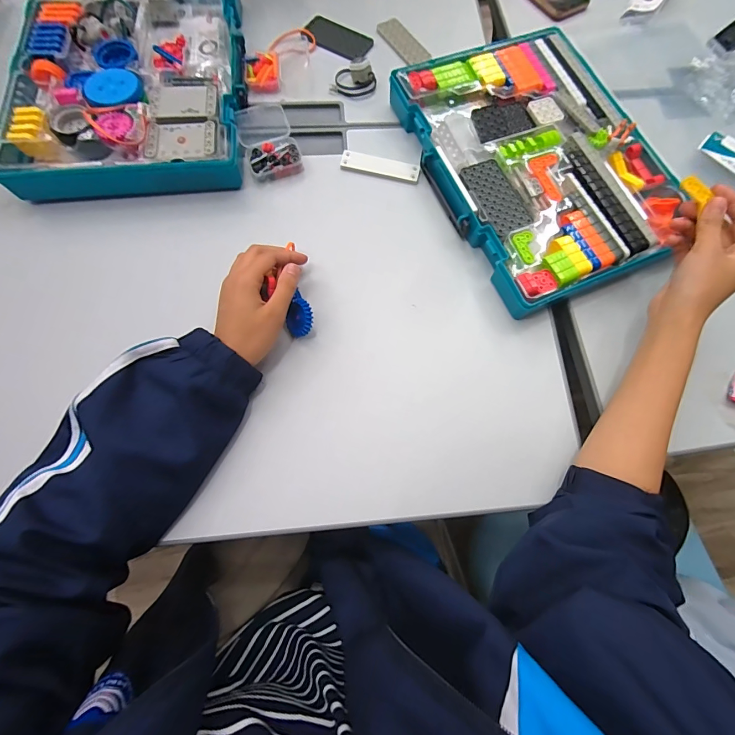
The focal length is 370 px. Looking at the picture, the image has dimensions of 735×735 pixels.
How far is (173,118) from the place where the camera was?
44.4 cm

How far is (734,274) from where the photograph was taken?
313mm

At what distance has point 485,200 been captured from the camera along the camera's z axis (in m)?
0.422

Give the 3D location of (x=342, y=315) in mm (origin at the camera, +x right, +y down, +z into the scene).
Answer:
(-26, -60, 423)

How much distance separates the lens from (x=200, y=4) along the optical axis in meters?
0.533

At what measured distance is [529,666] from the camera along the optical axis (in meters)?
0.205

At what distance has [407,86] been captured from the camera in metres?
0.459

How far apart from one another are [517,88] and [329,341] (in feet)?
1.337

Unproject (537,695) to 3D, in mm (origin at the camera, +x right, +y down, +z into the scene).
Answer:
(90, 172, 190)

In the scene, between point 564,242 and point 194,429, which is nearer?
point 194,429

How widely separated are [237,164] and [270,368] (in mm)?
253

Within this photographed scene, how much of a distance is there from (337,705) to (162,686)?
10.7 centimetres

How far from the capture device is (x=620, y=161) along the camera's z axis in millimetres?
433

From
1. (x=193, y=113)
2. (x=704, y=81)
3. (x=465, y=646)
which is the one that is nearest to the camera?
(x=465, y=646)

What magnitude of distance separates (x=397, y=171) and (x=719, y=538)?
1.222 meters

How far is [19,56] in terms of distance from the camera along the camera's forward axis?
46.4cm

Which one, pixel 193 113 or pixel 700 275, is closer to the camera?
pixel 700 275

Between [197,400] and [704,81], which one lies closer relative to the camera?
[197,400]

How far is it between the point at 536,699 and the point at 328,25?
0.777 metres

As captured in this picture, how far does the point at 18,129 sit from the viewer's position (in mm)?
438

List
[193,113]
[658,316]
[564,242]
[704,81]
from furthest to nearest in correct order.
1. [704,81]
2. [193,113]
3. [564,242]
4. [658,316]

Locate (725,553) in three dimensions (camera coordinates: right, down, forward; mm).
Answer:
(933, 482, 905)

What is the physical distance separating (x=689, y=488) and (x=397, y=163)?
1155mm
